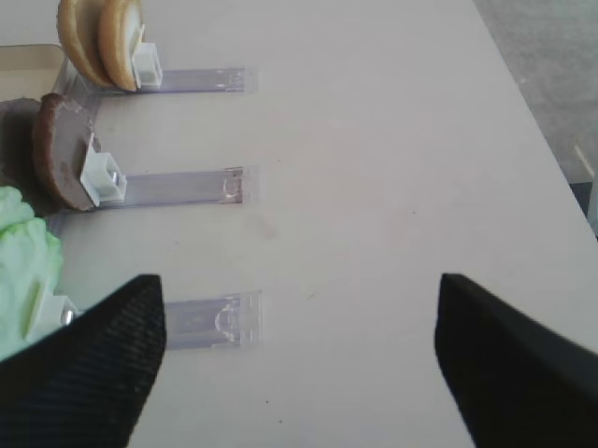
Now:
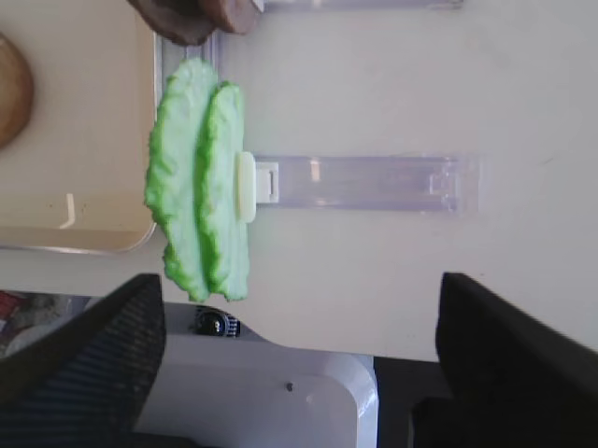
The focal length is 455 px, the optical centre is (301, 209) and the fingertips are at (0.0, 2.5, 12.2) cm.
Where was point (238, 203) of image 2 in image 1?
[28, 324]
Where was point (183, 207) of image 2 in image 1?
out of view
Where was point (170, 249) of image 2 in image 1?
out of view
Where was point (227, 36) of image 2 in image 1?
[67, 228]
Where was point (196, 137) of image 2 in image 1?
out of view
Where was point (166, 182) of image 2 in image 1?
out of view
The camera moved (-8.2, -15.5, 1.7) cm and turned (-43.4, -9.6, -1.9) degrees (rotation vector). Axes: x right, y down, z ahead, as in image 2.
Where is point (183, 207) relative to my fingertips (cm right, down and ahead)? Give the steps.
Match in image 1: out of view, so can't triangulate
Depth by eye ~ 18.3 cm
Right of the camera = (x - centre x) * depth / focal length = (183 - 301) * 18.3 / 455 = -4.7 cm
Down from the camera = (y - centre y) * depth / focal length = (207 - 209) * 18.3 / 455 = -0.1 cm
Offset = (right, down, depth) - fingertips = (-4.7, -0.1, 18.3) - (0.0, 2.5, 12.2) = (-4.7, -2.6, 6.1) cm
Between the fingers? no
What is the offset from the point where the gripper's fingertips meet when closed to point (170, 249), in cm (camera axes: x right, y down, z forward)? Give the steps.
Match in image 1: out of view, so can't triangulate
Depth by eye ~ 17.8 cm
Right of the camera = (x - centre x) * depth / focal length = (170 - 301) * 17.8 / 455 = -5.1 cm
Down from the camera = (y - centre y) * depth / focal length = (249 - 209) * 17.8 / 455 = 1.6 cm
Offset = (right, down, depth) - fingertips = (-5.1, 1.6, 17.8) - (0.0, 2.5, 12.2) = (-5.1, -0.9, 5.6) cm
Between the fingers? no
